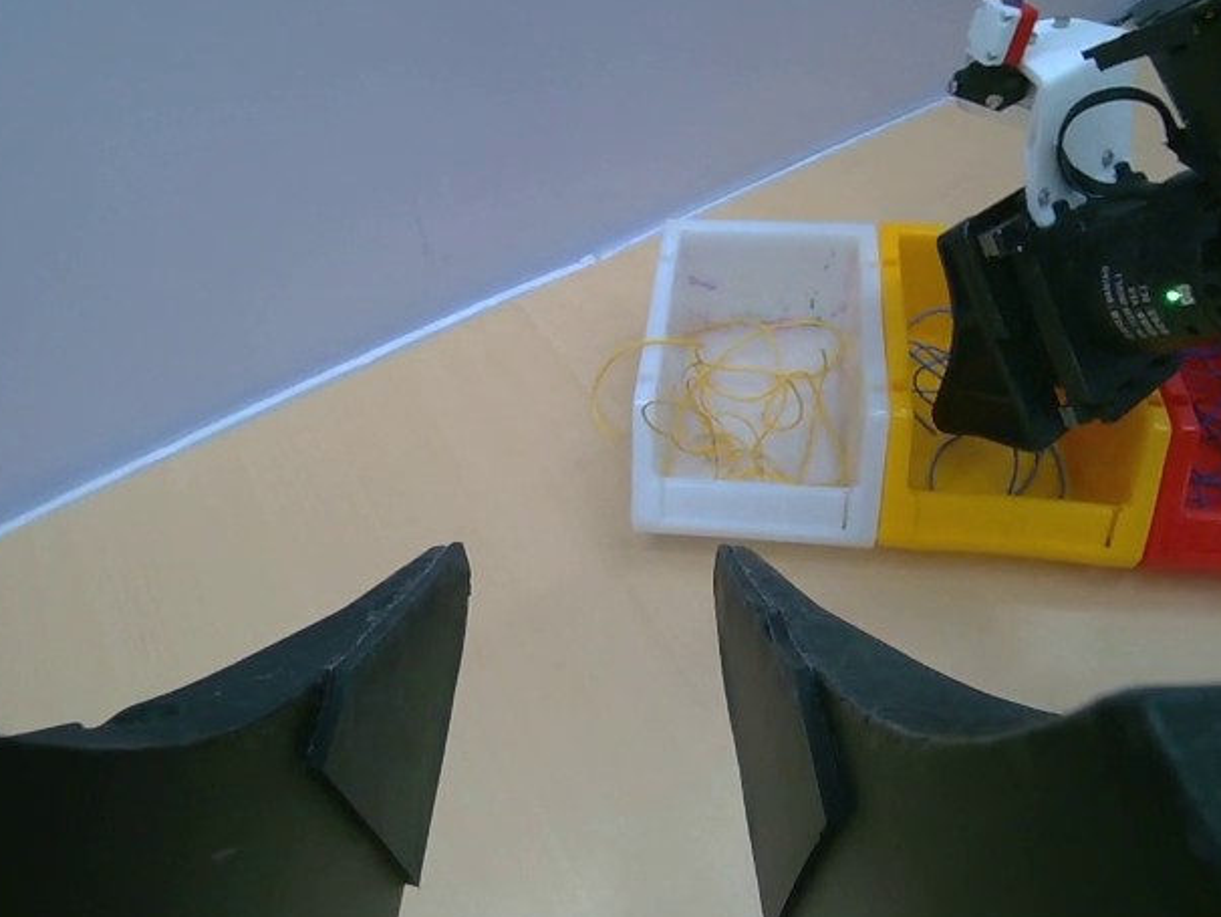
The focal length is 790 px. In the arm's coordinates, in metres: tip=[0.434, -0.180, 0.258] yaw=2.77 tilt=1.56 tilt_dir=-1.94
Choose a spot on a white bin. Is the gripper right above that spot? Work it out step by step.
White bin: at (724, 271)
Spot straight below the gripper: (663, 859)
Gap right in the picture ≈ 0.052 m
Gap up in the picture ≈ 0.310 m
Picture right, in the arm's axes = (cos(yaw), sin(yaw)) = (cos(2.77), sin(2.77)) = (-0.932, 0.363)
Picture up, in the arm's axes = (-sin(yaw), cos(yaw)) = (-0.363, -0.932)
Move = gap right · picture right + gap up · picture up = 0.052 · (-0.932, 0.363) + 0.310 · (-0.363, -0.932) = (-0.161, -0.270) m
Target = tip + move = (0.434, -0.180) + (-0.161, -0.270) = (0.273, -0.450) m
Length of the move = √((-0.161)² + (-0.270)²) = 0.314 m
Lined up (within 0.02 m)? 0.314 ≥ 0.02, so no
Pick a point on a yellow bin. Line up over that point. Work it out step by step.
Yellow bin: at (1082, 512)
Spot straight below the gripper: (663, 859)
Gap right in the picture ≈ 0.204 m
Gap up in the picture ≈ 0.132 m
Picture right, in the arm's axes = (cos(yaw), sin(yaw)) = (cos(2.77), sin(2.77)) = (-0.932, 0.363)
Picture up, in the arm's axes = (-sin(yaw), cos(yaw)) = (-0.363, -0.932)
Move = gap right · picture right + gap up · picture up = 0.204 · (-0.932, 0.363) + 0.132 · (-0.363, -0.932) = (-0.238, -0.049) m
Target = tip + move = (0.434, -0.180) + (-0.238, -0.049) = (0.196, -0.229) m
Length of the move = √((-0.238)² + (-0.049)²) = 0.243 m
Lined up already (within 0.02 m)? 0.243 ≥ 0.02, so no
